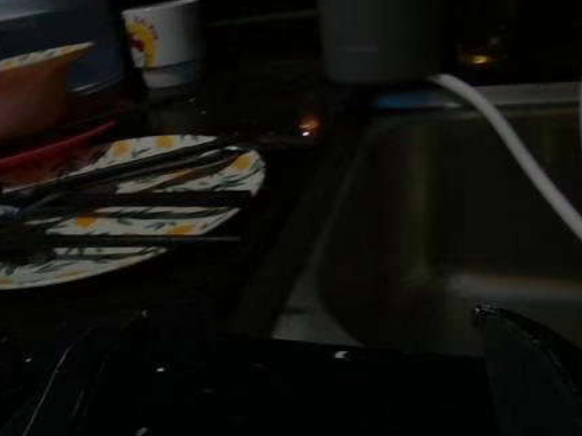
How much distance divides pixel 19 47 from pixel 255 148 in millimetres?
322

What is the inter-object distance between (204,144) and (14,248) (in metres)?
0.133

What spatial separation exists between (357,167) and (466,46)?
0.189 m

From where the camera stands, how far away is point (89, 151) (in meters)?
0.376

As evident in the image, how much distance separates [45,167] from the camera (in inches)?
14.11

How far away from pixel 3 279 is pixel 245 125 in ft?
0.741

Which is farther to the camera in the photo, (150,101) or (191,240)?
(150,101)

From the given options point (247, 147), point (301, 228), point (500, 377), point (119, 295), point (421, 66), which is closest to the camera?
point (500, 377)

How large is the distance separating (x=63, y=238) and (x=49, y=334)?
0.216 feet

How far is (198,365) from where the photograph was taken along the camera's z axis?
0.159m

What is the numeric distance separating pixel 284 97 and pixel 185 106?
8.9 centimetres

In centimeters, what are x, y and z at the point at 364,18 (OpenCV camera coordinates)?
(6.1, -16.8, 46.9)

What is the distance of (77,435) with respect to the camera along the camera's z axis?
0.225 feet

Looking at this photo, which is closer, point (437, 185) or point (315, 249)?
point (315, 249)

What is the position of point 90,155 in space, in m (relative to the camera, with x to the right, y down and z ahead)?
(-0.137, -0.043, 0.370)

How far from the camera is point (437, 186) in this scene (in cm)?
50.3

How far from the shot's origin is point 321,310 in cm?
25.6

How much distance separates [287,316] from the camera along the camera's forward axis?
0.253m

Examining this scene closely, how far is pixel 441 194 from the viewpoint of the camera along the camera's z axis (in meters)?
0.506

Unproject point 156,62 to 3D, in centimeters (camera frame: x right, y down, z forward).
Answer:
(-14.2, -16.4, 57.8)

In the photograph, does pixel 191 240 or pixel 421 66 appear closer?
pixel 191 240

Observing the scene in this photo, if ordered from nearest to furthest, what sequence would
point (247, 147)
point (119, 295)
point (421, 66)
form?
1. point (119, 295)
2. point (247, 147)
3. point (421, 66)

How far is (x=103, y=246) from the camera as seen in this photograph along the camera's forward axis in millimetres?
244
